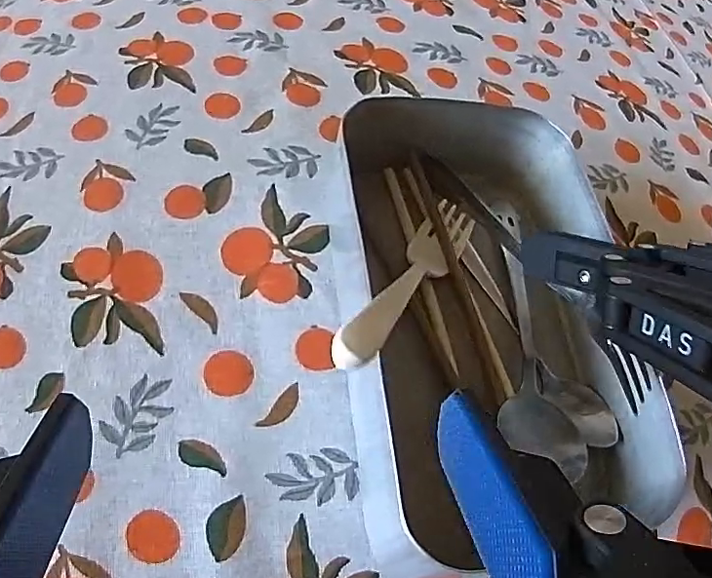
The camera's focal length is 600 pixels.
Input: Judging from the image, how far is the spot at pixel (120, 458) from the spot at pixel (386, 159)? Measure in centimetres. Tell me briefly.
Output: Going straight from the spot at pixel (120, 458) to the spot at pixel (386, 159) covers 19.8 cm.
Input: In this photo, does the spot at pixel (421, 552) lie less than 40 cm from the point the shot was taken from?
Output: yes
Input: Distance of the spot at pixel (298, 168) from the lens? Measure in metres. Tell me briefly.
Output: The depth of the spot at pixel (298, 168) is 0.316 m.
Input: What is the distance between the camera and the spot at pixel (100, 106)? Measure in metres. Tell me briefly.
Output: Relative to the camera, the spot at pixel (100, 106) sits at a depth of 0.312 m.
